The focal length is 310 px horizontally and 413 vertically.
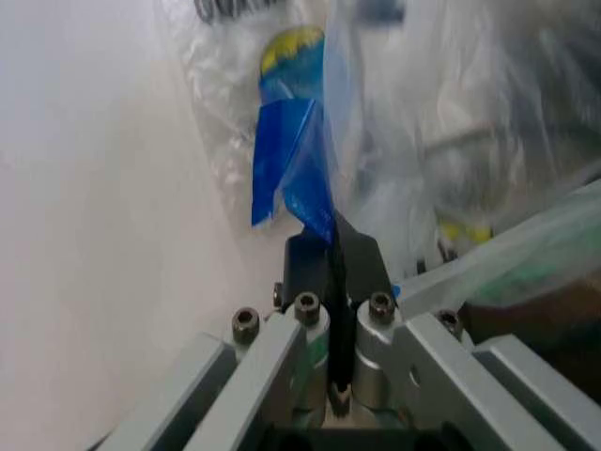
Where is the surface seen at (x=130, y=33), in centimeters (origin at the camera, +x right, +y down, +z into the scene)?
(-22.8, -19.7, 40.7)

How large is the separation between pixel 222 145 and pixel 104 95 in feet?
0.53

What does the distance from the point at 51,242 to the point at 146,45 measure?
242 millimetres

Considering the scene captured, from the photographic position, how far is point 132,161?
0.44m

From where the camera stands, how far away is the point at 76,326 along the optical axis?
450 mm

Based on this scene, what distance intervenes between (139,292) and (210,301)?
0.11 metres

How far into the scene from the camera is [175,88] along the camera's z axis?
0.44m

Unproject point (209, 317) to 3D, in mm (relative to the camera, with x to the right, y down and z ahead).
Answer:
(-158, 118, 539)

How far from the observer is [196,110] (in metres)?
0.43

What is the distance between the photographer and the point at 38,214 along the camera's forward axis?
0.40 metres

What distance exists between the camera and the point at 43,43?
1.221ft

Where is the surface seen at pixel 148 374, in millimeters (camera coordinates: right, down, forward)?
(-254, 185, 511)

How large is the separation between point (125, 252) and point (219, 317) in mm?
174

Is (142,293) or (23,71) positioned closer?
(23,71)

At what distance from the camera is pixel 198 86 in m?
0.43

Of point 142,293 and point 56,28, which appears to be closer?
point 56,28

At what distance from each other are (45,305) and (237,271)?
27.5cm

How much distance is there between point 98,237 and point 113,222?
26 millimetres

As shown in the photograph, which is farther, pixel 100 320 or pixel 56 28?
pixel 100 320

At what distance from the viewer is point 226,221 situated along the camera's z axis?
51.6 cm

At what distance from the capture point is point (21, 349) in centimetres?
42.6
